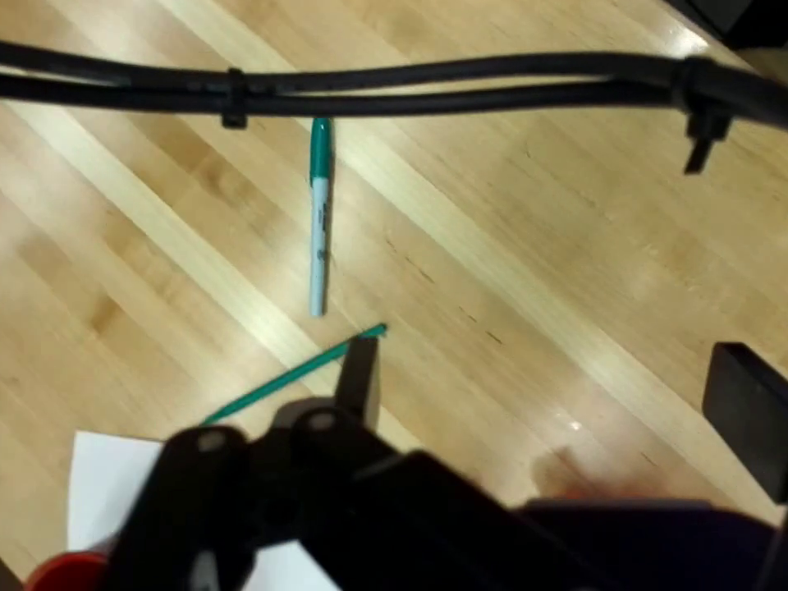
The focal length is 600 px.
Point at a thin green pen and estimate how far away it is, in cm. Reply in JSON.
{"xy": [287, 379], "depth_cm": 41.0}
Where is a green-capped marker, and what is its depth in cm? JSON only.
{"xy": [321, 222], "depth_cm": 40.3}
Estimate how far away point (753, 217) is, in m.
0.364
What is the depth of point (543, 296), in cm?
38.6
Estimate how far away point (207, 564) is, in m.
0.082
